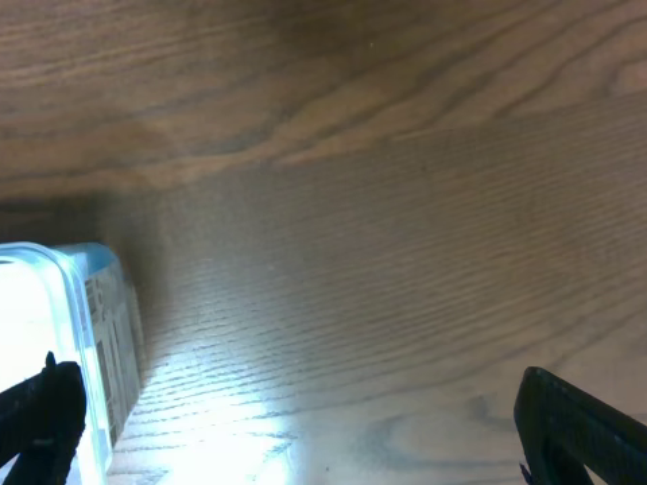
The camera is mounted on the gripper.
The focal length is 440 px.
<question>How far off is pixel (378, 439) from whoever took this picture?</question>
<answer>11.8 inches.</answer>
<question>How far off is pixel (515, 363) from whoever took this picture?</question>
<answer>12.0 inches.</answer>
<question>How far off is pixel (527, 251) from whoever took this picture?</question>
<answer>11.7 inches.</answer>
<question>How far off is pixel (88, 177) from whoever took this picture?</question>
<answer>10.2 inches.</answer>
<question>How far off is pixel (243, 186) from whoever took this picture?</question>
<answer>10.7 inches.</answer>
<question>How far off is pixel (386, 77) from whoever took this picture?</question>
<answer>10.8 inches.</answer>
